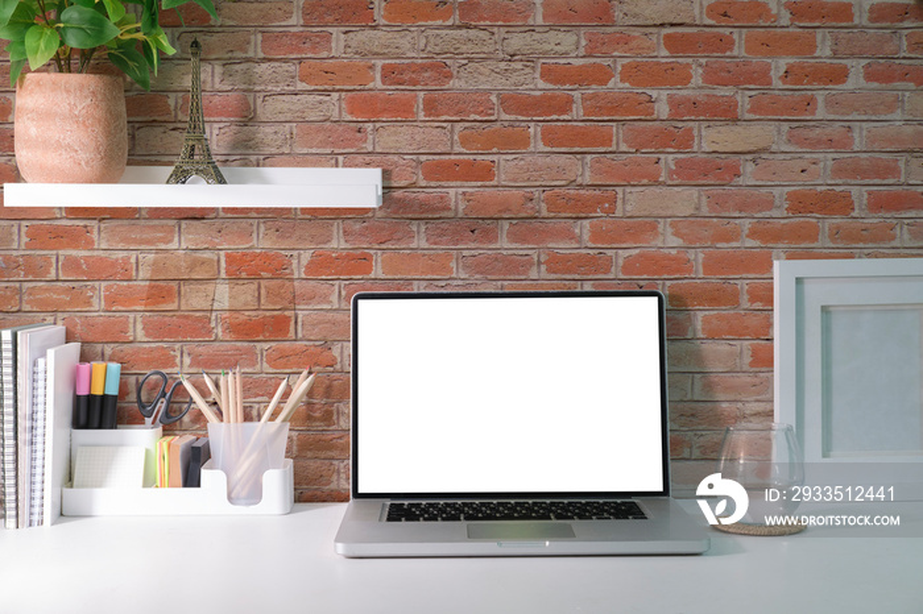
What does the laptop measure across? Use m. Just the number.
0.37

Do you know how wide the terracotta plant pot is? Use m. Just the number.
0.14

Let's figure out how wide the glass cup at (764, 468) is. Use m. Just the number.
0.09

